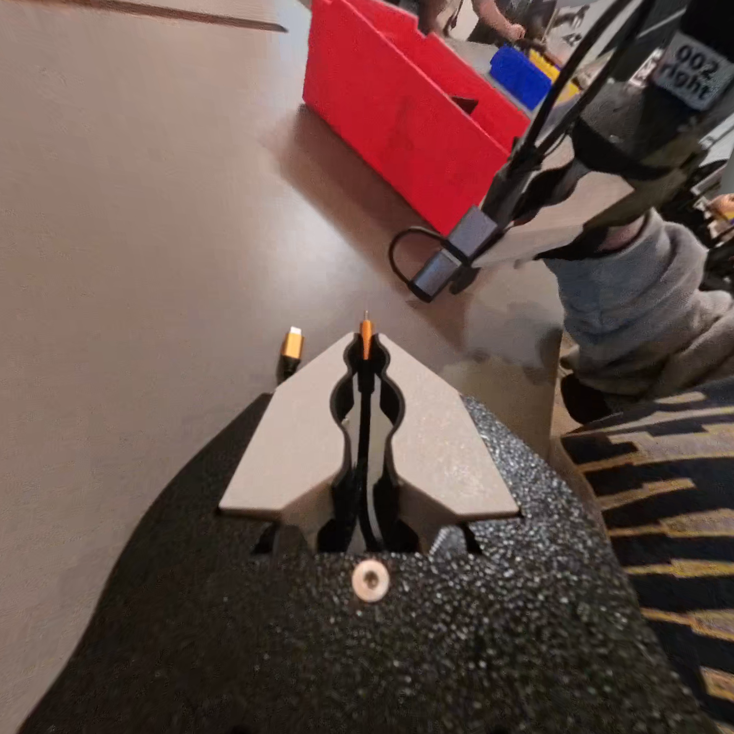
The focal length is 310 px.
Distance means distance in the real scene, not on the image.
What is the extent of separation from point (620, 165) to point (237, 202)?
0.880 ft

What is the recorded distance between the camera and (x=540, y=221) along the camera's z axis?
0.182 metres

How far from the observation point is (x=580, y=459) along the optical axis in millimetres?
250

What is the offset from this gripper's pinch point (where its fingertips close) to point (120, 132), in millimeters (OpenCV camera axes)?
(-186, -161, 80)

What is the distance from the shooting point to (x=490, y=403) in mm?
266

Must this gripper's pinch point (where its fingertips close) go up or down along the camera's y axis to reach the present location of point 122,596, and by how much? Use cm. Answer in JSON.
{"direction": "down", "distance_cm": 5.3}

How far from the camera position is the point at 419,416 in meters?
0.087

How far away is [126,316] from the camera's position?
0.556 feet

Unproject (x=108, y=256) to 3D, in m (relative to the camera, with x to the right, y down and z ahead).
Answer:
(-0.152, -0.065, 0.182)

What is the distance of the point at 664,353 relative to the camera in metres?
0.290

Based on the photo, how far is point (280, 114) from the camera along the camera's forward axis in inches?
13.65

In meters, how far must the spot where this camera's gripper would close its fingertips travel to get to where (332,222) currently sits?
0.189

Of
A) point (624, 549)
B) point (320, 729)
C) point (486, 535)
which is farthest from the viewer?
point (624, 549)

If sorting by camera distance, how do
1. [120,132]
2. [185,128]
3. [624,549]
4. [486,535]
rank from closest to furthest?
[486,535] → [624,549] → [120,132] → [185,128]

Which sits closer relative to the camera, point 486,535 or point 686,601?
point 486,535

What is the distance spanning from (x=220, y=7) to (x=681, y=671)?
0.773 metres

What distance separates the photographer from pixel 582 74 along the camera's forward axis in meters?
1.514

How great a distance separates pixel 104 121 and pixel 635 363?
502mm

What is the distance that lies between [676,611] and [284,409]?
232 mm

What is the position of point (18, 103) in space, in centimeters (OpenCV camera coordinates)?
(-23.2, -17.5, 20.5)

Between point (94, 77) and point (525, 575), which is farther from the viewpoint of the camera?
point (94, 77)

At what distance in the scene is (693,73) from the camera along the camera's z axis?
17.5cm

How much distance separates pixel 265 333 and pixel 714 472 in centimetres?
29.1

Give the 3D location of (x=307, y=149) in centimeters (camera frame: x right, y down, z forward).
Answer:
(-6.5, -23.8, 33.7)

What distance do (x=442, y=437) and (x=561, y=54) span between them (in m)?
4.013

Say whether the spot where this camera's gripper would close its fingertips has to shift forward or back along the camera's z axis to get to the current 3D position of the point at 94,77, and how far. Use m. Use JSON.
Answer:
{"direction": "forward", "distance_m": 0.096}

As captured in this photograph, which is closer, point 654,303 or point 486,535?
point 486,535
